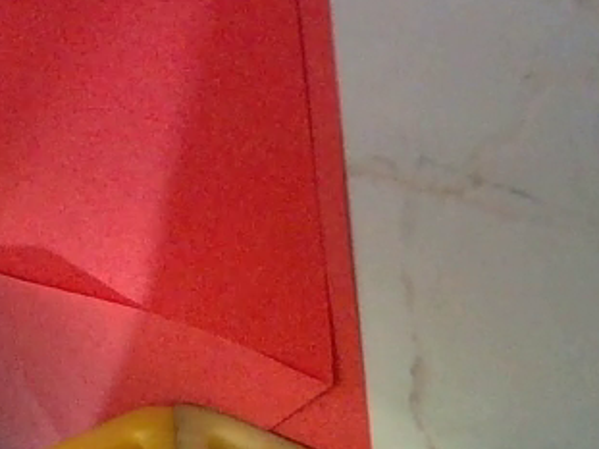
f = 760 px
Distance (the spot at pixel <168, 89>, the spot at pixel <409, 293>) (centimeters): 3
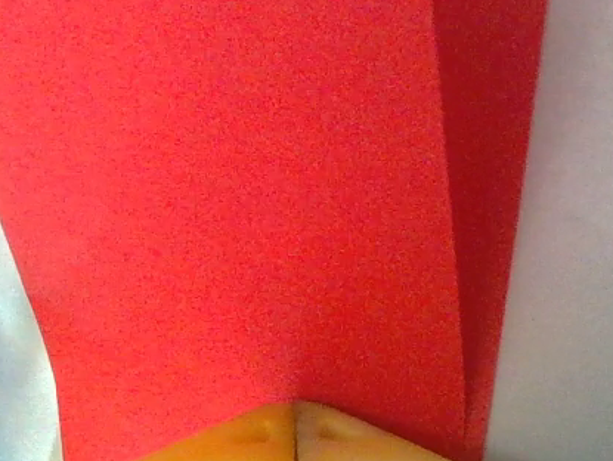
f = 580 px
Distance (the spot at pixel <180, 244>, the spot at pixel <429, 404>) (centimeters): 5
